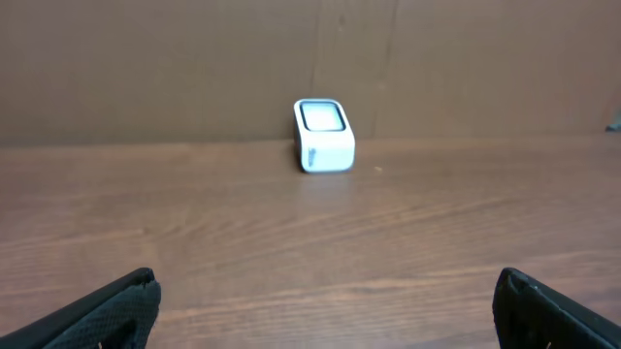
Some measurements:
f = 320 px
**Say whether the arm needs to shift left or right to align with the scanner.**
right

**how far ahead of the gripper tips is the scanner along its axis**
~41.4 centimeters

